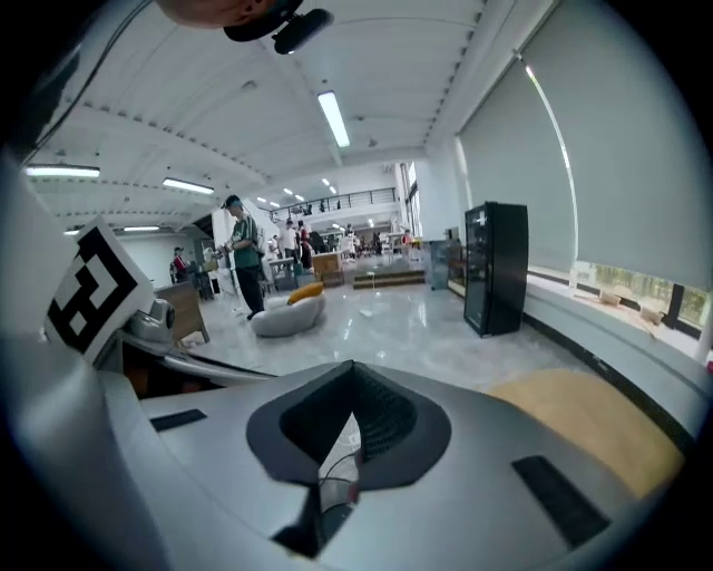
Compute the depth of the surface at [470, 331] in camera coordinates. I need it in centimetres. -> 127.7 cm
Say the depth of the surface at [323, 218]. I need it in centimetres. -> 518.4 cm
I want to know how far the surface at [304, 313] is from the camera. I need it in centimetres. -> 162.6 cm
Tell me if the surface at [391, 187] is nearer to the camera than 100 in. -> no
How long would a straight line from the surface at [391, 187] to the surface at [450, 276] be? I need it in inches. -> 154.6 in
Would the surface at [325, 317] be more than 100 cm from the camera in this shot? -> yes
